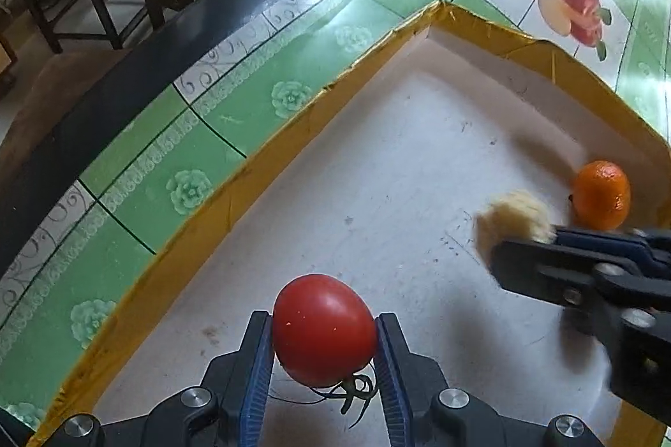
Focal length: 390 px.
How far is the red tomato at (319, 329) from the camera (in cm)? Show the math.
True size ≈ 3.3 cm
Opposite edges: (290, 281), (349, 376)
Size in pixels = √((349 − 290)² + (376 − 281)²) = 112 px
Depth = focal length × true size ÷ size in pixels = 390 × 3.3 ÷ 112 = 11.5 cm
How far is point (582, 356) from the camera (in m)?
0.152
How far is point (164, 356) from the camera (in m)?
0.140
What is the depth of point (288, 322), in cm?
10.8
